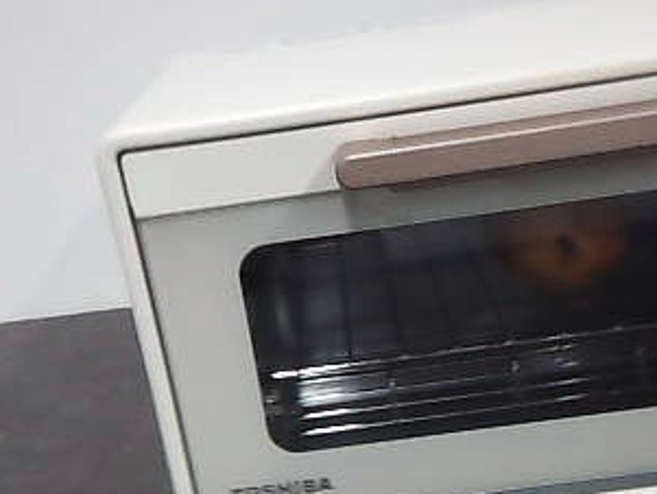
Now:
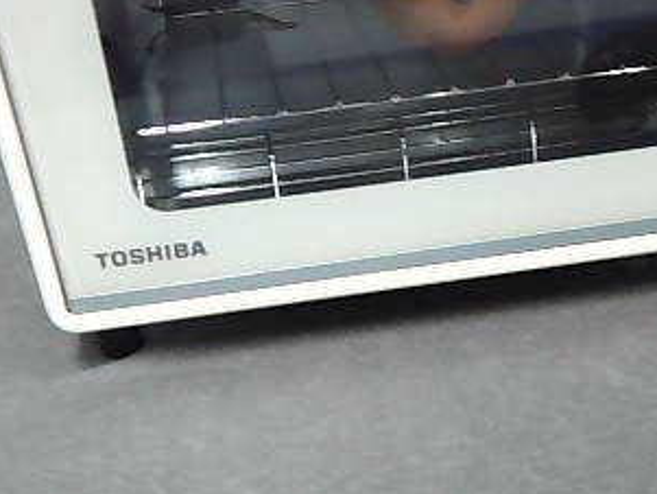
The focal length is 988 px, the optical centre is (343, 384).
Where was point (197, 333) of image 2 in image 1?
out of view
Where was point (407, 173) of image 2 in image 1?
[521, 413]
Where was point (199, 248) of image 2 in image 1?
[326, 483]
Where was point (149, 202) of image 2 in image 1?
[282, 443]
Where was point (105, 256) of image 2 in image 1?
[241, 491]
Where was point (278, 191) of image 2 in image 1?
[400, 430]
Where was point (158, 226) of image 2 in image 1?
[289, 465]
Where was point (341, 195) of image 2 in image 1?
[461, 436]
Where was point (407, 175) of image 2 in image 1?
[522, 415]
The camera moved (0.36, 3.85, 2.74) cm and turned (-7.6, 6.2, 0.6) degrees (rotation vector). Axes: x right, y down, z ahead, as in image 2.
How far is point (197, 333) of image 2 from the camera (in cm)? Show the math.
Match in image 1: out of view, so can't triangulate
Depth by eye: about 42.5 cm
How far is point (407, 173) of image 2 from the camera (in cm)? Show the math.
Match in image 1: (521, 413)
Lens distortion: small
With the camera's turn undone = (521, 413) rotated by (7.6, -6.2, -0.6) degrees = (412, 281)
Parallax in y = 281 - 173 = 108 px
Pixels from centre = 281 - 384 = -103 px
Depth = (focal length * move down - pixels from centre * move ahead) / parallax = (988 * 3.85 - (-103) * 2.74) / 108 = (3803.8 - (-282.22)) / 108 = 4086.02 / 108 = 37.8 cm
